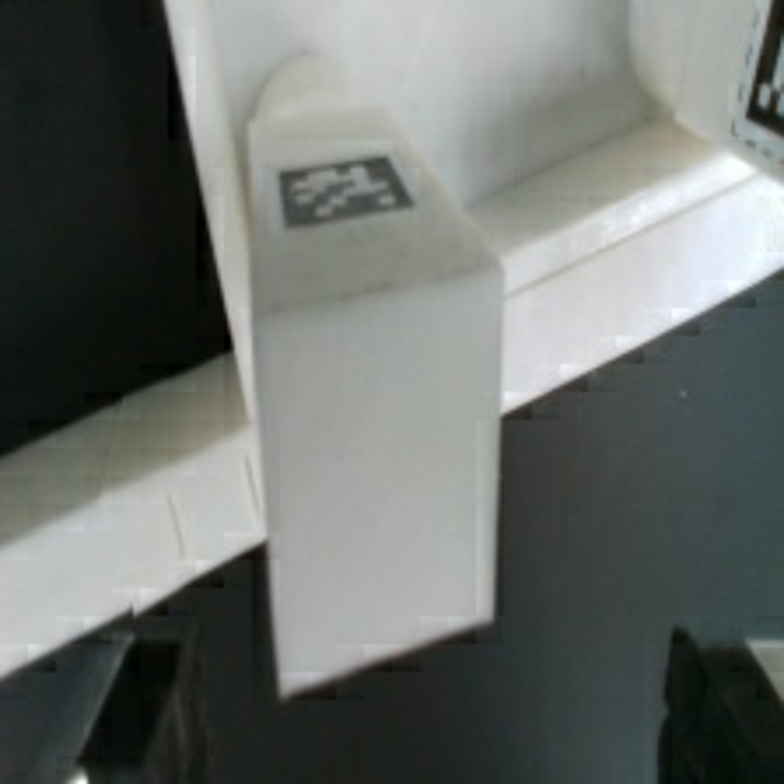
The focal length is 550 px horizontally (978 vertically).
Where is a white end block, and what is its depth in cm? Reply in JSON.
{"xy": [376, 306], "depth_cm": 6.5}
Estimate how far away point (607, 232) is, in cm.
15.4
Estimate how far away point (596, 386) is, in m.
0.204
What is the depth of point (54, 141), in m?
0.141
